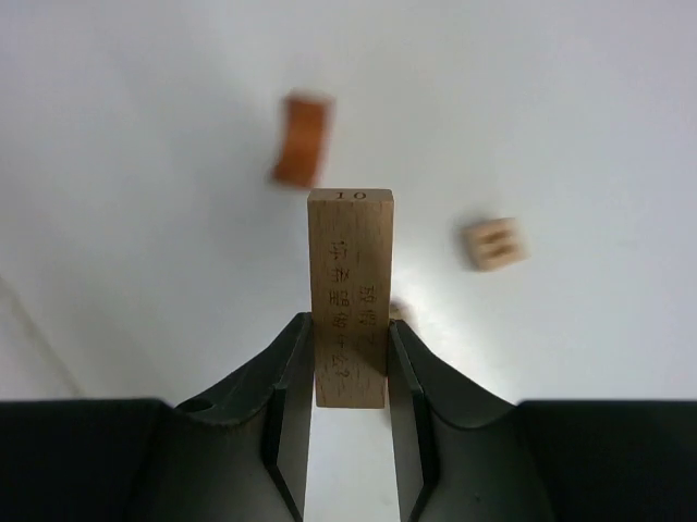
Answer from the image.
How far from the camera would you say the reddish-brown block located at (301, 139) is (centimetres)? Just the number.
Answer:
29.3
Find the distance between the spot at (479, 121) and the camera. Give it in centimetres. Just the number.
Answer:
30.7
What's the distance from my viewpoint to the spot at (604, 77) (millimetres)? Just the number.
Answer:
310
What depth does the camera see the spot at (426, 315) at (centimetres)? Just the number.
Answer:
31.3
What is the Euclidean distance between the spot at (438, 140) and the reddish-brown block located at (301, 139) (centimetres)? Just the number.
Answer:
9.8
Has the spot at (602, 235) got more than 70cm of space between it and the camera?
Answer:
no
